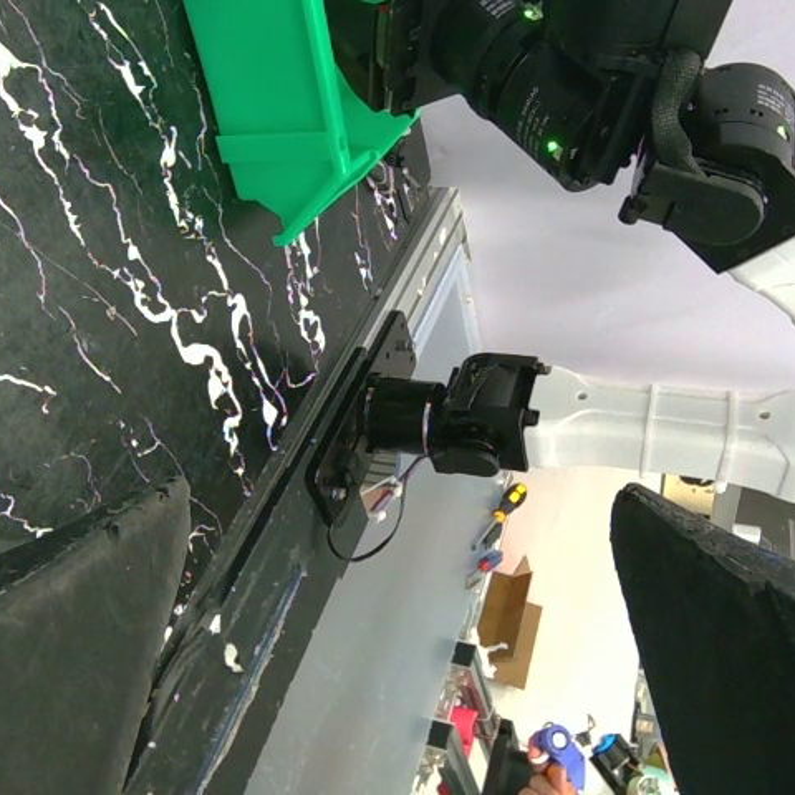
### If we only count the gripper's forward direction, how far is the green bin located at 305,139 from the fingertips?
0.264 m.

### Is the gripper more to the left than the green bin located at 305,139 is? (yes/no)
No.

